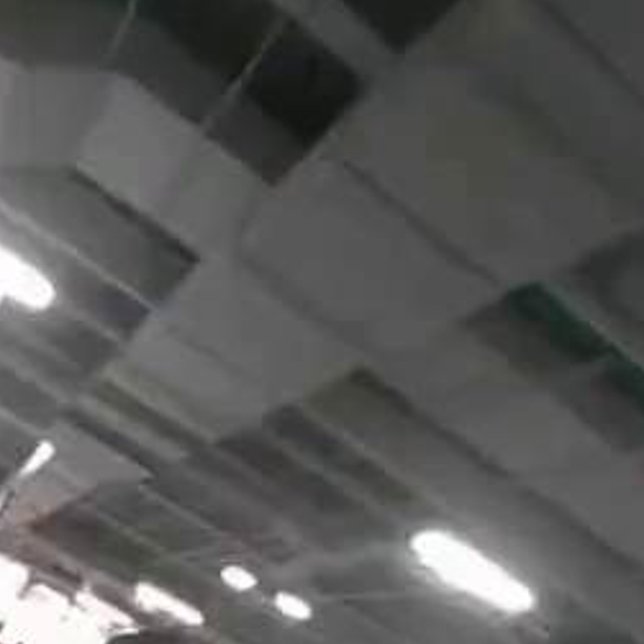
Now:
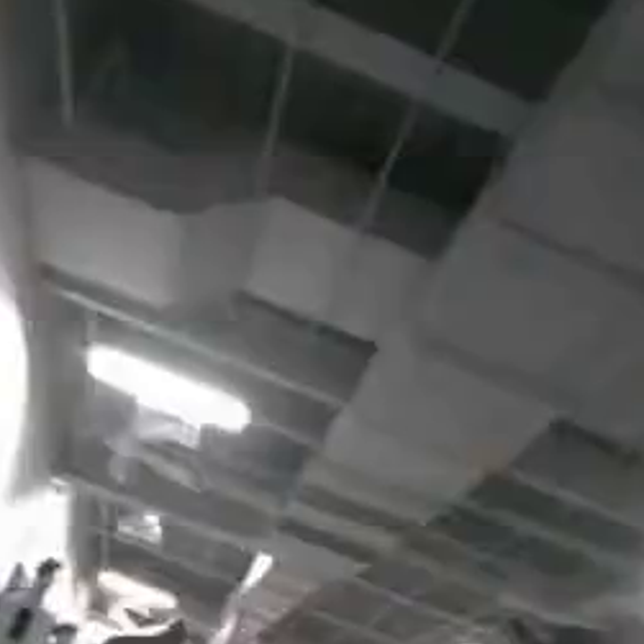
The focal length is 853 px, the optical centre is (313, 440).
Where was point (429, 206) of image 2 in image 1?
[278, 128]
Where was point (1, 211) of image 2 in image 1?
out of view
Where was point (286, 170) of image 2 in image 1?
[137, 49]
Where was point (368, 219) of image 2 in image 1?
[214, 124]
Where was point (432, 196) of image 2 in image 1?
[283, 118]
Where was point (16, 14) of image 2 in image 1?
out of view
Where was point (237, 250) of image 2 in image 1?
[72, 119]
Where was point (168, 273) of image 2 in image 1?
out of view
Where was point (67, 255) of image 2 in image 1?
out of view
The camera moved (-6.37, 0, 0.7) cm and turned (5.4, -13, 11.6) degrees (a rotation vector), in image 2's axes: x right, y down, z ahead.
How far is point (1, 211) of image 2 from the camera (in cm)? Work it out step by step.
In image 1: out of view, so can't triangulate
Depth ≈ 471.1 cm
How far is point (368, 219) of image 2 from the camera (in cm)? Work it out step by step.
In image 1: (214, 124)
Lens distortion: small
Corrected for the turn = (214, 124) rotated by (-5.4, 13, -11.6) degrees = (356, 220)
Shift in x = 356 − 368 = -12 px
Pixels from centre = 356 − 313 = 43 px
Depth = (focal length × move right − pixels from centre × move ahead) ÷ shift = (853 × (-6.37) − 43 × 0.7) ÷ (-12) = (-5433.61 − 30.1) ÷ (-12) = -5463.71 ÷ (-12) = 455.3 cm
